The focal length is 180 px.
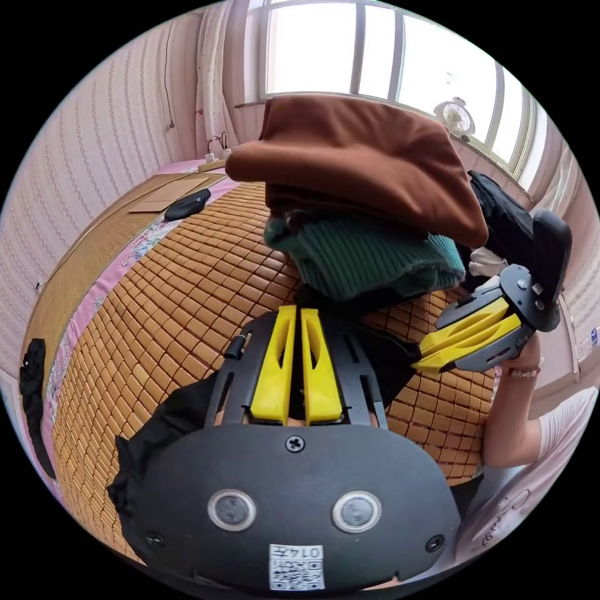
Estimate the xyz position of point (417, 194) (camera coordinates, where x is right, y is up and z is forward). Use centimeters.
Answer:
(12.0, 11.6, 13.7)

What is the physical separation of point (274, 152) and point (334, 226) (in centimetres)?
10.5

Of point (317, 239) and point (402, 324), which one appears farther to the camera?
point (402, 324)

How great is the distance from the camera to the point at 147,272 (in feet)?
1.096

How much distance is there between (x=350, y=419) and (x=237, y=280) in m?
0.316

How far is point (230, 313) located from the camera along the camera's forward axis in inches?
11.31

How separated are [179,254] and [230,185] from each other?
1.336ft

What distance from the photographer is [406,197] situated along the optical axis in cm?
13.7

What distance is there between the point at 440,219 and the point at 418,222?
0.027 m

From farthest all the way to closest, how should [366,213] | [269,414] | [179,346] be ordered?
[179,346] → [366,213] → [269,414]

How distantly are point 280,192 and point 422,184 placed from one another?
0.160m

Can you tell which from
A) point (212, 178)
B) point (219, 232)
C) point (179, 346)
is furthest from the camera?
point (212, 178)

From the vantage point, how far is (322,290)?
0.232 meters

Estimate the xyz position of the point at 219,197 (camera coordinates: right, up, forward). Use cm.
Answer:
(-29.8, 39.3, 52.0)

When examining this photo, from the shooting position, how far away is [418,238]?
17.6 cm

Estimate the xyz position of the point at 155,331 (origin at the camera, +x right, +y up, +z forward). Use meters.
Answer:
(-0.274, -0.046, 0.260)

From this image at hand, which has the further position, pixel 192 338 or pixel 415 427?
pixel 192 338

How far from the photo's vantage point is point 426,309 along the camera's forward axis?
0.299 metres

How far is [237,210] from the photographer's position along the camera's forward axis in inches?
18.18

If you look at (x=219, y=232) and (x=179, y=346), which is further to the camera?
(x=219, y=232)

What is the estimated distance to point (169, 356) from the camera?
0.240 meters

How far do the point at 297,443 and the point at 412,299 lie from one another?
1.099ft

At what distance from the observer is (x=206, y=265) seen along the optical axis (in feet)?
1.125
